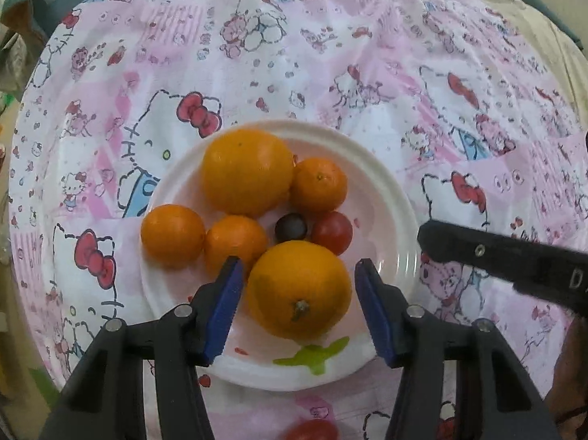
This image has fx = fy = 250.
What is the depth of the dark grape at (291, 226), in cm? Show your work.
True span ≈ 2.4 cm
Endpoints: (274, 229), (307, 224)
Span in the image = √((307 − 274)² + (229 − 224)²) = 33 px
Depth = focal length × true span ÷ span in the image = 250 × 2.4 ÷ 33 = 18.2 cm
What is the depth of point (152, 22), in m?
0.23
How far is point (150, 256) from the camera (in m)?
0.13
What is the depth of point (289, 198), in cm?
17.9
